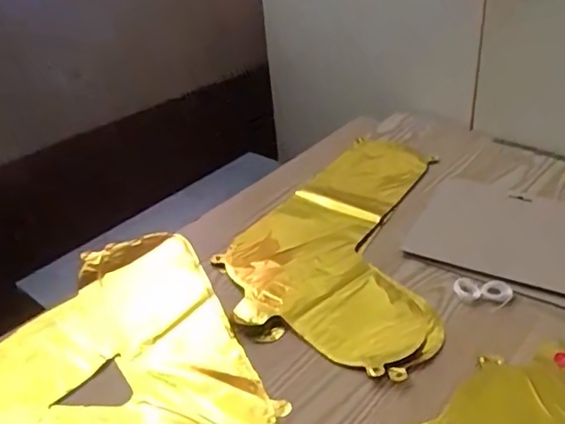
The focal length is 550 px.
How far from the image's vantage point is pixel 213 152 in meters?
1.12

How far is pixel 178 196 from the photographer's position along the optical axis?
0.79 meters

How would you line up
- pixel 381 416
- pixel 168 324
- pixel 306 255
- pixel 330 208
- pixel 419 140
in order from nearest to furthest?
pixel 381 416 < pixel 168 324 < pixel 306 255 < pixel 330 208 < pixel 419 140

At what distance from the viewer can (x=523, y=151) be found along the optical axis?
2.534ft

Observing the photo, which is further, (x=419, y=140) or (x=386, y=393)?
(x=419, y=140)

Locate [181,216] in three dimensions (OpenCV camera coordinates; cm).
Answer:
(-14.4, 0.6, 79.0)

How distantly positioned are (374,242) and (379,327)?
5.48 inches

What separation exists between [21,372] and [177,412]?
162mm

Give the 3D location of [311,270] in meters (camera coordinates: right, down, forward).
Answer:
(0.031, 0.063, 0.591)

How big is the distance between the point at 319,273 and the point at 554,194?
32.0 cm

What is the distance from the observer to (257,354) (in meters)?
0.51

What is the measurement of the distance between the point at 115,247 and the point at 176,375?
24.3cm

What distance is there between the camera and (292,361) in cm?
49.2

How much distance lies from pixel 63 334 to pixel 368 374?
11.62 inches

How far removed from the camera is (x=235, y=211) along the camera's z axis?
722 mm

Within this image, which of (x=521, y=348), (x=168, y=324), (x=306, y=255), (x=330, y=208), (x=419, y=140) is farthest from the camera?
(x=419, y=140)

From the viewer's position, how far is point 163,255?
631 mm

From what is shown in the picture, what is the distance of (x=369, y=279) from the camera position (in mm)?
571

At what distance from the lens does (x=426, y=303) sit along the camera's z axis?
1.781 ft

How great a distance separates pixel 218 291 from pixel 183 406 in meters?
0.15

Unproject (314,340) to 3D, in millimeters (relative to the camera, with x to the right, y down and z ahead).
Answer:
(30, 118, 507)

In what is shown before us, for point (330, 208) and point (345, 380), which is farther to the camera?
point (330, 208)
